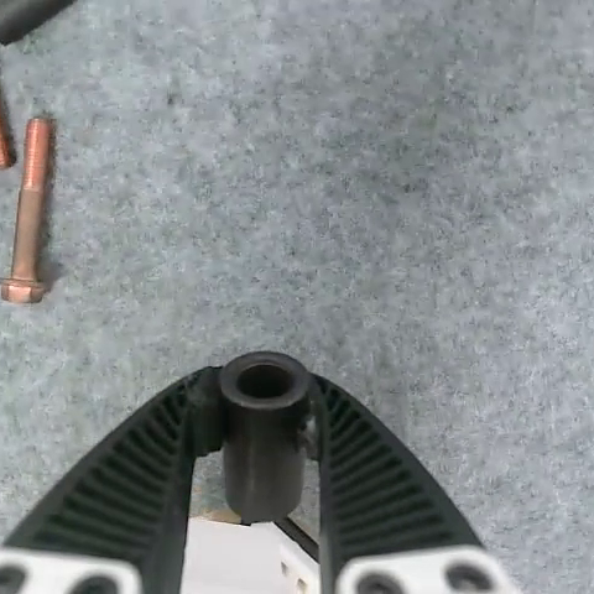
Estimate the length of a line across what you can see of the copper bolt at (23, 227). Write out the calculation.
Actual size ≈ 7.3 cm
Edges: (20, 302), (28, 124)
Apparent size = √((28 − 20)² + (302 − 124)²) = 178 px
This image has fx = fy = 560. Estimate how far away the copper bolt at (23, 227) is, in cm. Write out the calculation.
Depth = focal length × actual size / apparent size = 560 × 7.3 / 178 = 23.0 cm
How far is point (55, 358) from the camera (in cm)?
24.6
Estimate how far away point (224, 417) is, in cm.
12.2
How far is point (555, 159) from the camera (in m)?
0.250
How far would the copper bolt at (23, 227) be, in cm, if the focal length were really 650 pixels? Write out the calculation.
Depth = focal length × actual size / apparent size = 650 × 7.3 / 178 = 26.7 cm
